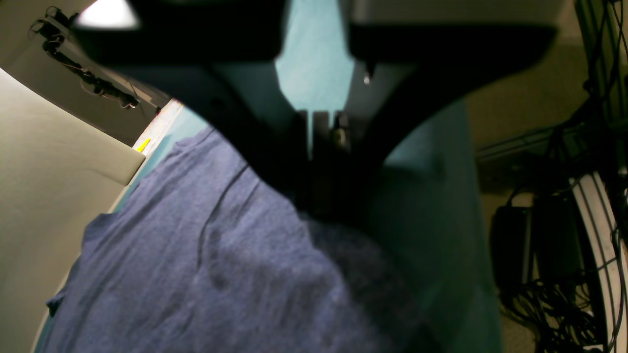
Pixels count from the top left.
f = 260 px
what is distance between the point at column 501, row 170 and the point at column 84, row 309
a: 79cm b: 52cm
a: 79cm
The point at column 84, row 309 is it farther from camera than the point at column 605, row 40?
a: Yes b: No
b: No
Report the depth value at the point at column 484, row 174.
a: 10cm b: 36cm c: 67cm d: 19cm
c: 67cm
Say the depth of the point at column 102, row 319.
a: 11cm b: 41cm c: 5cm d: 21cm
d: 21cm
If you stretched a string from the point at column 102, row 319 straight to the point at column 92, row 264, how long would it be?
a: 7cm b: 19cm c: 11cm d: 32cm
c: 11cm
Taking depth into account, what's the distance between the point at column 117, row 251 and the point at column 605, row 40?
a: 48cm b: 81cm
b: 81cm
Depth of the point at column 501, row 170 from the viewer?
a: 98cm b: 65cm
b: 65cm
